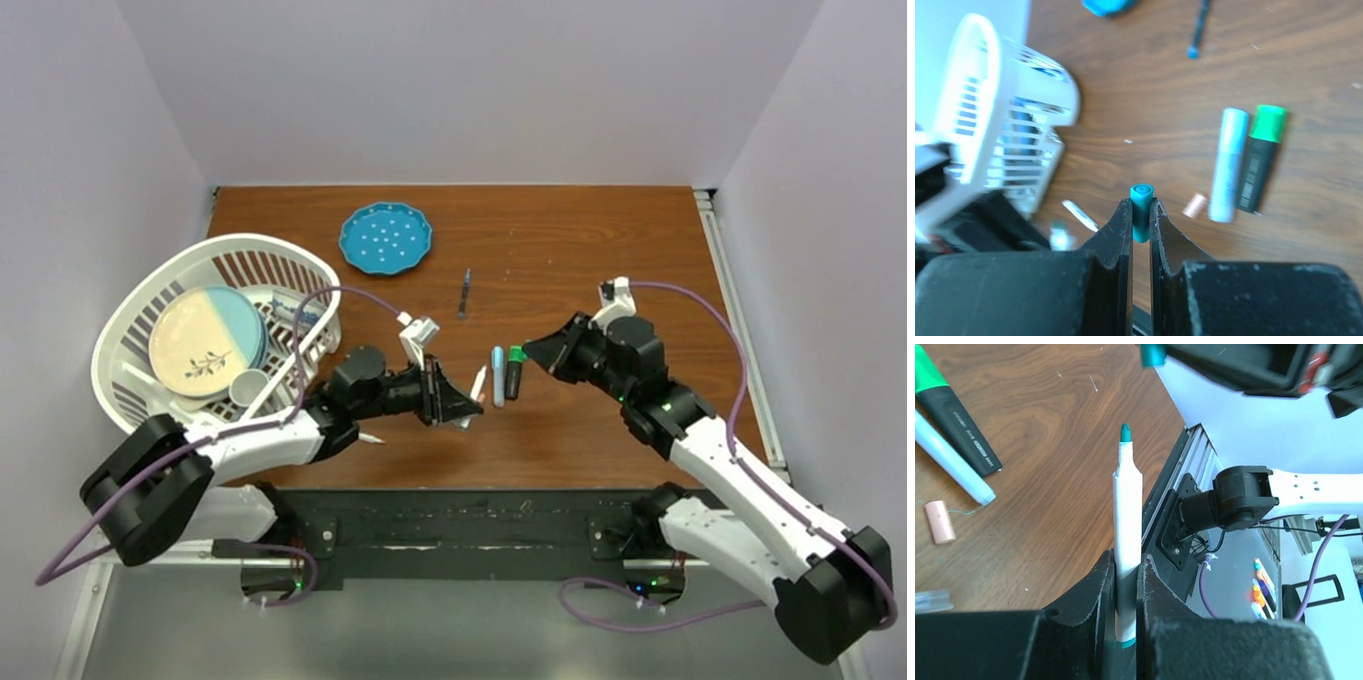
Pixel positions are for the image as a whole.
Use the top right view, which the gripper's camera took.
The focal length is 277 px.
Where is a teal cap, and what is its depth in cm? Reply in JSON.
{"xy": [1140, 203], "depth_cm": 13.6}
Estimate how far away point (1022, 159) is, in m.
0.476
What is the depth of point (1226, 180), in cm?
28.3
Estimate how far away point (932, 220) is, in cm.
21.6
